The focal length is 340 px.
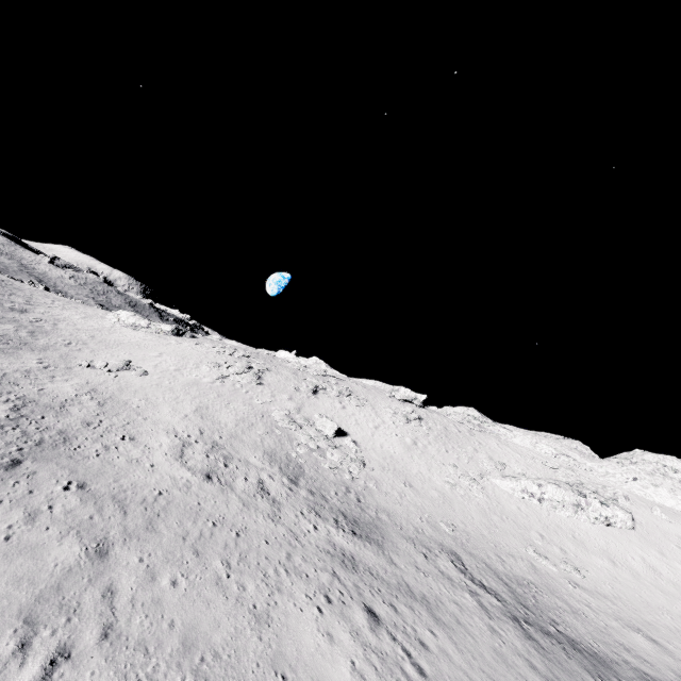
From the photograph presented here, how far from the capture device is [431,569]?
61.6ft

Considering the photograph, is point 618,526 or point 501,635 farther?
point 618,526

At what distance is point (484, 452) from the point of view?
40.7 metres

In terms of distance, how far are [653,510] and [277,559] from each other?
1627 inches

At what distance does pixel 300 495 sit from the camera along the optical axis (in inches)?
859

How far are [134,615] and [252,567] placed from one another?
452 centimetres

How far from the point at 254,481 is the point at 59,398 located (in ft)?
48.6

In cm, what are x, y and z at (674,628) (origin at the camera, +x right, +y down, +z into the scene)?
(2074, 1790, 2117)

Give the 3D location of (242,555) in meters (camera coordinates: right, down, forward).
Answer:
(-4.05, 8.87, 14.02)

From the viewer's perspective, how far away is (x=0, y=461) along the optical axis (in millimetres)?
14305

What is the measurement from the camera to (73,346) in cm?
3553

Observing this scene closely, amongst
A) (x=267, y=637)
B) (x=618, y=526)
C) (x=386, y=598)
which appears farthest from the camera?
(x=618, y=526)

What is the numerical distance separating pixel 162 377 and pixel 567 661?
3570 centimetres

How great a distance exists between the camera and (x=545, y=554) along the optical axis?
26000 mm

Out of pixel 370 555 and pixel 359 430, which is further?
pixel 359 430

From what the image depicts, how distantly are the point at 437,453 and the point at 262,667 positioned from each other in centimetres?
3038

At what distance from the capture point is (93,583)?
10453 millimetres

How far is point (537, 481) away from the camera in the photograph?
1350 inches

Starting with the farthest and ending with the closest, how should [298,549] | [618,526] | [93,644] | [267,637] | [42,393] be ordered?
[618,526], [42,393], [298,549], [267,637], [93,644]

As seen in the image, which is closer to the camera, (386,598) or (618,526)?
(386,598)

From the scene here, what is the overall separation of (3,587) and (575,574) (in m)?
31.6

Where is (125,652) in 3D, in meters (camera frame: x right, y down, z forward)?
(-5.62, 8.15, 8.88)

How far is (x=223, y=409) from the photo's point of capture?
31.3 m
